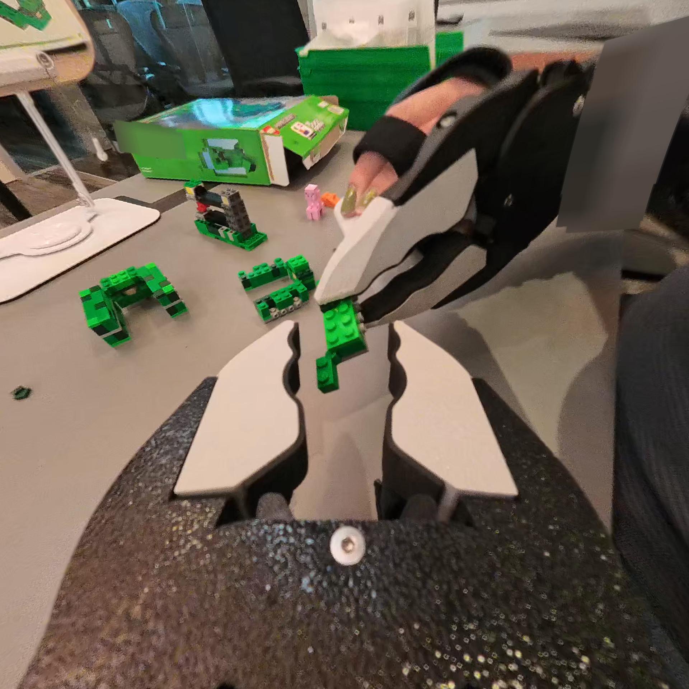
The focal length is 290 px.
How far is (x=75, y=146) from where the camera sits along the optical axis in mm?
2897

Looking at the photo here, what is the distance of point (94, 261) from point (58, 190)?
3.109 meters

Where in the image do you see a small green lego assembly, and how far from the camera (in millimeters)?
(343, 335), 135 millimeters

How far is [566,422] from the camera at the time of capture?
0.625 feet

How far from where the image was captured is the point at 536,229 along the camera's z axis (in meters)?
0.164

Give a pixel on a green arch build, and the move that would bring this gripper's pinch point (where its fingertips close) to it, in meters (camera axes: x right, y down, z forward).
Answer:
(126, 298), offset (-0.213, -0.036, 0.138)

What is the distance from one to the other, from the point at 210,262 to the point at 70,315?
0.145 m

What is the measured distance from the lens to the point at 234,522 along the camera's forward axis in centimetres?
6.4

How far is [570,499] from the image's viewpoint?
60 mm

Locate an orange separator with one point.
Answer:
(330,199)

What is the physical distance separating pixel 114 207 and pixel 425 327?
0.508 m

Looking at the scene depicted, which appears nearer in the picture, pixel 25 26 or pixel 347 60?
pixel 25 26

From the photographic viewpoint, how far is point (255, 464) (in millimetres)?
67

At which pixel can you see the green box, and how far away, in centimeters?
(231, 145), 43.8 centimeters

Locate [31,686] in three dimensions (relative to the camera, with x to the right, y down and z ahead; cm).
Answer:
(-4.2, 4.6, 3.9)

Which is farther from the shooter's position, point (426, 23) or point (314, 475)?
point (426, 23)

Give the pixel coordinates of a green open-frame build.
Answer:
[279, 290]

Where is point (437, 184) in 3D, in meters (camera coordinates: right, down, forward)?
(0.039, -0.068, 0.123)

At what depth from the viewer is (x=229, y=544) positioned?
0.162 feet

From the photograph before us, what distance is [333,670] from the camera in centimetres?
3.8

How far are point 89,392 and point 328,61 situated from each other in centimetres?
70.3

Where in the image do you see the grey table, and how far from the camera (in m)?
[112, 429], 0.207 m

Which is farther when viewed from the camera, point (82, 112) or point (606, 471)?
point (82, 112)
